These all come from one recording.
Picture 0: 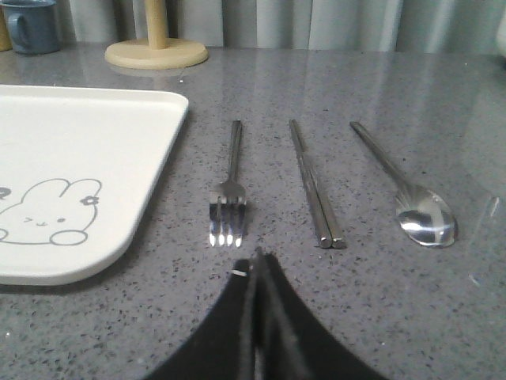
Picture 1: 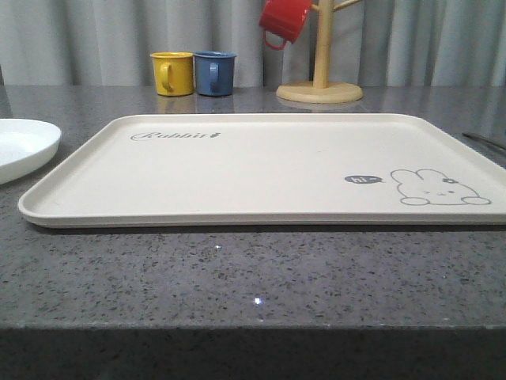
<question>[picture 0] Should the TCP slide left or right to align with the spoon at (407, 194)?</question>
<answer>right</answer>
